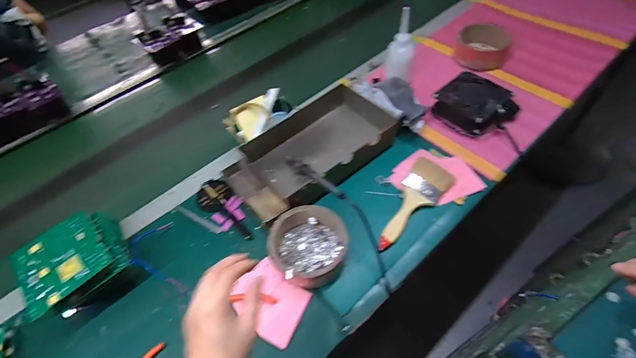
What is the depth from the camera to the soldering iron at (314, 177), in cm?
58.0
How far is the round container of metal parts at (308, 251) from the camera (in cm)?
53.1
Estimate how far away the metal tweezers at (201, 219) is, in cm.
60.7
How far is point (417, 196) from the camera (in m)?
0.56
